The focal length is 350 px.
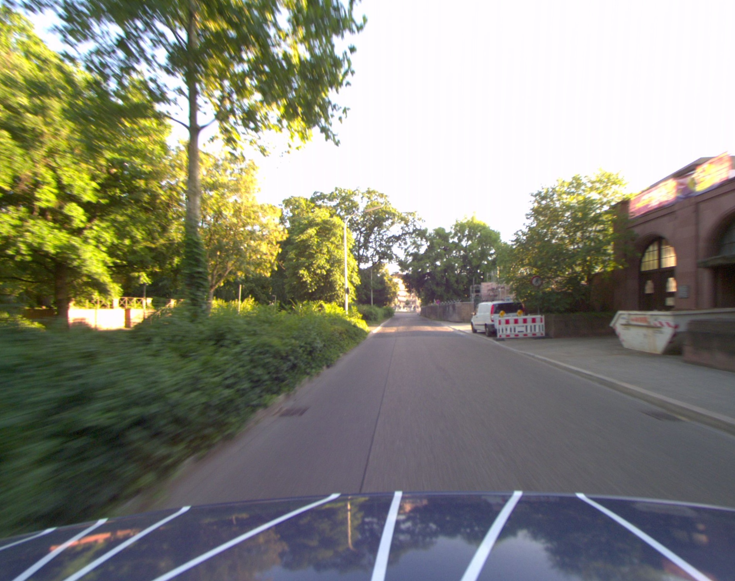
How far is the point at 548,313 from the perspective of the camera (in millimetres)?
18848

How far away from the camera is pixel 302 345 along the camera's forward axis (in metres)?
8.63

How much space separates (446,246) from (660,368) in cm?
5831

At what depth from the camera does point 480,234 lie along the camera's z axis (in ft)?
205

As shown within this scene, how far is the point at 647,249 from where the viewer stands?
1423 cm

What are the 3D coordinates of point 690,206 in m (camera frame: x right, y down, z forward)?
(11.26, -2.93, 11.51)

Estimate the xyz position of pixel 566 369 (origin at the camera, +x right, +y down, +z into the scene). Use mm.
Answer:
(5416, 2128, 8944)

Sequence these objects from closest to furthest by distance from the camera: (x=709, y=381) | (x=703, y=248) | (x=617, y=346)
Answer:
1. (x=709, y=381)
2. (x=703, y=248)
3. (x=617, y=346)

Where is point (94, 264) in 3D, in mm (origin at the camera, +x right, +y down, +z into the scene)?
(-10852, -957, 15438)

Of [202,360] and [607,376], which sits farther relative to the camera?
[607,376]

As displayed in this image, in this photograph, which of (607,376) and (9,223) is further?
(9,223)

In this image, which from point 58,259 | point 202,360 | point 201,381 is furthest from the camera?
point 58,259

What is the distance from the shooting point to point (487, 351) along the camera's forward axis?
44.8 ft

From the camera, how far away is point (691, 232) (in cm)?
1138

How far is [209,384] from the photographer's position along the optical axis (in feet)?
17.3

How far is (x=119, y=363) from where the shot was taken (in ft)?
15.9

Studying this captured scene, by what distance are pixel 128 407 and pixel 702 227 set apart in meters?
15.8

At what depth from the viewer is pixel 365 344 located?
17362mm

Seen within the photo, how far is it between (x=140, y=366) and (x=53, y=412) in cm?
137

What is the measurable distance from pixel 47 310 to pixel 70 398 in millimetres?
27671

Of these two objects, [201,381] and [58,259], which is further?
[58,259]

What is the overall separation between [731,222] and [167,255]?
23.7 m

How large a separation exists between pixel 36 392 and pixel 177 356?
8.25 feet
